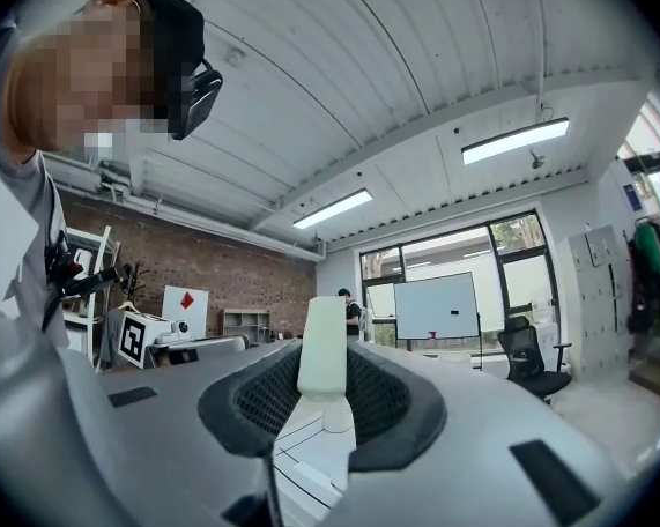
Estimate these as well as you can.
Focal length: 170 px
> how far behind the point at <461, 283>, depth-wise, is the point at <368, 292>?
(A) 1 ft
(B) 12 ft
(C) 3 ft
(D) 5 ft
D
> If you measured from the camera, would the point at <260, 267> or the pale food block at pixel <325, 328> be closer?
(A) the point at <260, 267>
(B) the pale food block at pixel <325, 328>
B
> More than 2 ft between the camera and the point at <250, 110>?
(A) Yes
(B) No
A
> If I'm looking through this camera, how far away is the point at <242, 265>?
(A) 10 ft
(B) 46 ft
(C) 4 ft
(D) 21 ft
A
> So how far away from us is the point at <420, 242> in this picture?
(A) 18 ft
(B) 11 ft
B
> Please report the distance between the lens and the point at <169, 223>.
(A) 12 ft
(B) 4 ft
(C) 7 ft
C
